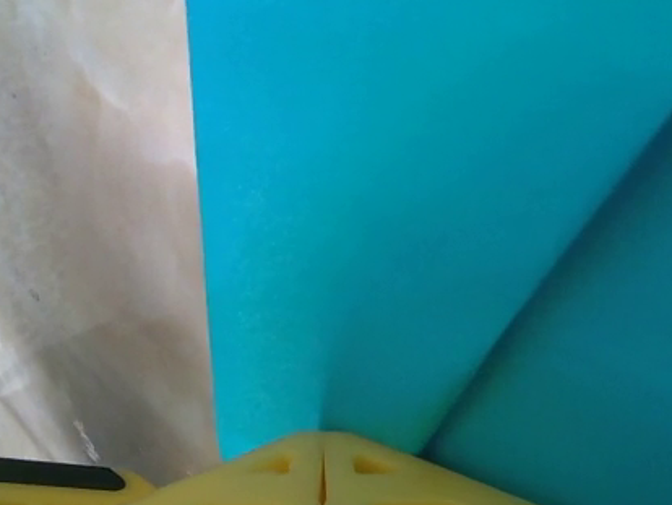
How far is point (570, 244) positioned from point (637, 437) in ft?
0.066

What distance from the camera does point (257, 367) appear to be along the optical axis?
97 mm

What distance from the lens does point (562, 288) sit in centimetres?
6.4

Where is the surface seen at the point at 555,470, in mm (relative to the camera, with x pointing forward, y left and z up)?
(71, -24, -24)

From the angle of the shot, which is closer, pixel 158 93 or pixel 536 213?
pixel 536 213

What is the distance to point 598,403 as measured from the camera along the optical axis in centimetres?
6.5

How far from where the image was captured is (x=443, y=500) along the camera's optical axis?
0.235 feet

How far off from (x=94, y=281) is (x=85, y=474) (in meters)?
0.040

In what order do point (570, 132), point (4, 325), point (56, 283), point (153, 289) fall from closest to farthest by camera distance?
point (570, 132) < point (153, 289) < point (56, 283) < point (4, 325)

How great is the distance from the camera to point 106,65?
10.8cm

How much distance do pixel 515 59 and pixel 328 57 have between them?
0.075 feet

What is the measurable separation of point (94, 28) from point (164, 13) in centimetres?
2.2

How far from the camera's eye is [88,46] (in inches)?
4.36

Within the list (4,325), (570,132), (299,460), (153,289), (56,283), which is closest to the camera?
(570,132)

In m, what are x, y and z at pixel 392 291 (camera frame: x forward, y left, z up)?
(0.077, -0.007, -0.005)

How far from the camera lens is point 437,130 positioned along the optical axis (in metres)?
0.067

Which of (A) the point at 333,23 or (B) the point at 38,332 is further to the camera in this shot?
(B) the point at 38,332

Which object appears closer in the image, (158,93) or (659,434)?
(659,434)

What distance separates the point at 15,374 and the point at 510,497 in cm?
17.1

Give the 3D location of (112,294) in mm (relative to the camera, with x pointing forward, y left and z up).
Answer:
(132, 46, -9)

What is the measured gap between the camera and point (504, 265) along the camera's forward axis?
6.7 cm

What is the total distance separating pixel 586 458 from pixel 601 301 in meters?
0.018

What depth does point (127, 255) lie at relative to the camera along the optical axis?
123mm
